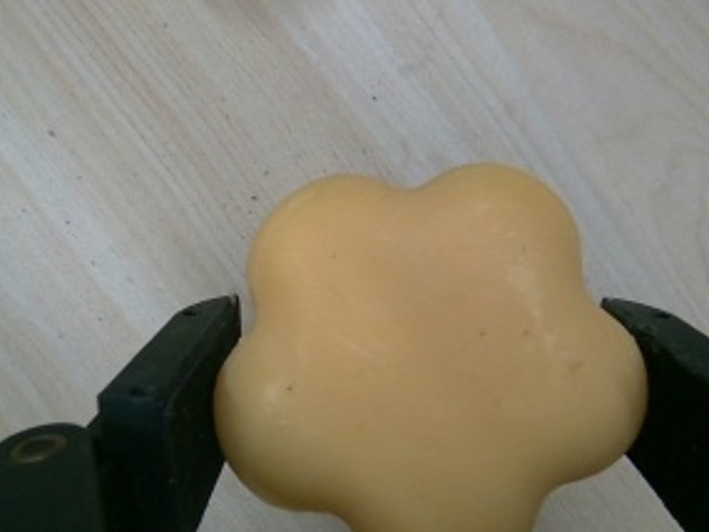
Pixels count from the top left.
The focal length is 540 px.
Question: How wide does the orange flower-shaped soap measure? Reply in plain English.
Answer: Edge to edge, the orange flower-shaped soap spans 5.9 cm.

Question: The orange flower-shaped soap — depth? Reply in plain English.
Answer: Relative to the camera, the orange flower-shaped soap sits at a depth of 7.1 cm.

